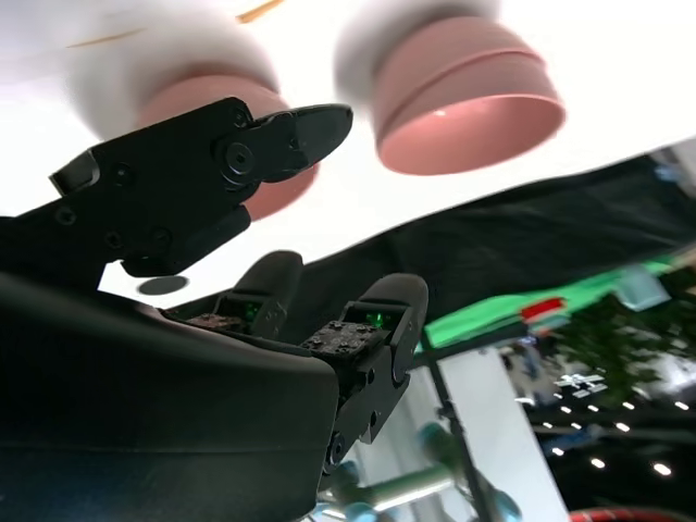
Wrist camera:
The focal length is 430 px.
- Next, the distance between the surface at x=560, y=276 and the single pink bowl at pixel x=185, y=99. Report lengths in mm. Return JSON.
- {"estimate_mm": 868}
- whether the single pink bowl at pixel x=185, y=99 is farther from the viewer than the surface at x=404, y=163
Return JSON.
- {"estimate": false}
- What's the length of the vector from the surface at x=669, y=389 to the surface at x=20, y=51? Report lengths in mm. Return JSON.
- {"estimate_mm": 5021}
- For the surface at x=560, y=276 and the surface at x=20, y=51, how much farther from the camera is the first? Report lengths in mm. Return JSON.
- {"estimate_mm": 713}
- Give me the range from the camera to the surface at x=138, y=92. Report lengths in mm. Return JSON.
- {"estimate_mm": 238}
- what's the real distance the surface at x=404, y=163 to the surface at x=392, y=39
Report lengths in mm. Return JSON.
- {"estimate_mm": 85}
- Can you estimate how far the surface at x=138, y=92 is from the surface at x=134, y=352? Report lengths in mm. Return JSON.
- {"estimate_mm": 227}
